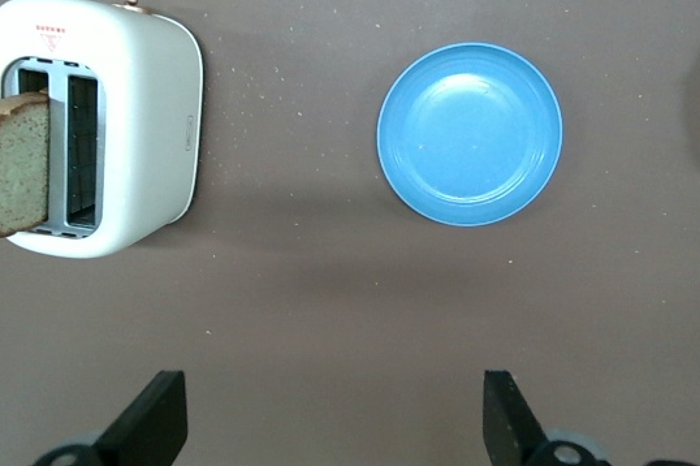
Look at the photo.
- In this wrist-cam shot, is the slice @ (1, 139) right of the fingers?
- nope
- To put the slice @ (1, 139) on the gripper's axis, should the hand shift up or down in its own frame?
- up
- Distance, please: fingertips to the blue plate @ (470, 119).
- about 43.3 centimetres
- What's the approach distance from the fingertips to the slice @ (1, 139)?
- about 21.4 centimetres
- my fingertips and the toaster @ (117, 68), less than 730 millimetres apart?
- yep
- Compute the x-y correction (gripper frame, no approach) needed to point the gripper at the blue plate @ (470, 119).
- right by 12.1 centimetres, up by 10.6 centimetres
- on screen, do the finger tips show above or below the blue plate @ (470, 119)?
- below
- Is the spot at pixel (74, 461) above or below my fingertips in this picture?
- below
